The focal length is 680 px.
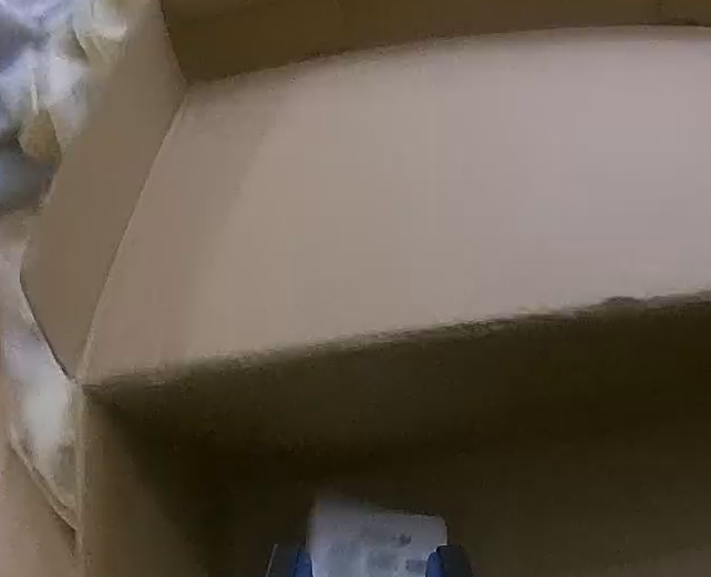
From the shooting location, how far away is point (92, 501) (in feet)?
0.45

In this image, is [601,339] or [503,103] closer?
[601,339]

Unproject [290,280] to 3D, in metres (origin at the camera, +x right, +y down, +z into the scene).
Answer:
(-0.015, -0.002, 0.162)

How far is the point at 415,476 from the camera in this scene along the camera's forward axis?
0.754 feet

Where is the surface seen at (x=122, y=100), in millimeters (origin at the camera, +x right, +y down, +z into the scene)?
(-78, -65, 215)

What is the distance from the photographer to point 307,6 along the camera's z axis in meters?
0.27

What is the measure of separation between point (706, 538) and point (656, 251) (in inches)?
4.77

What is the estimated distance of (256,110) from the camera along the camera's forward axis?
246 mm

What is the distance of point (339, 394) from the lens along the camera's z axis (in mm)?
163

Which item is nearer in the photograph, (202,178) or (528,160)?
(528,160)

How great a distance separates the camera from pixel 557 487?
221 millimetres

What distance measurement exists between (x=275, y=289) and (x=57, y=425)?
151 millimetres

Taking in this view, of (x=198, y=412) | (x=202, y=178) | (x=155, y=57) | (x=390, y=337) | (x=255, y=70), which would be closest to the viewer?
(x=390, y=337)

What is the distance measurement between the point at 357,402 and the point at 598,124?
0.12m

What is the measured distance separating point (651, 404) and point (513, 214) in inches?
3.41

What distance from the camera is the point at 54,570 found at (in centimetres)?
24.9

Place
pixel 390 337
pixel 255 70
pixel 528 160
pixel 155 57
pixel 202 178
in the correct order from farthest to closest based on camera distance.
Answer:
1. pixel 255 70
2. pixel 155 57
3. pixel 202 178
4. pixel 528 160
5. pixel 390 337

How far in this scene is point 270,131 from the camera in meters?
0.23

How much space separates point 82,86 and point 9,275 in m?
0.10

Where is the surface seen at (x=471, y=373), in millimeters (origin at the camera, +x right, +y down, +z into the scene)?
(28, 20, 161)

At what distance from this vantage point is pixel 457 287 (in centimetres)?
15.1

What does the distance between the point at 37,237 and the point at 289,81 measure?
13.8 centimetres

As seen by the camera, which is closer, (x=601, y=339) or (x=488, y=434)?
(x=601, y=339)
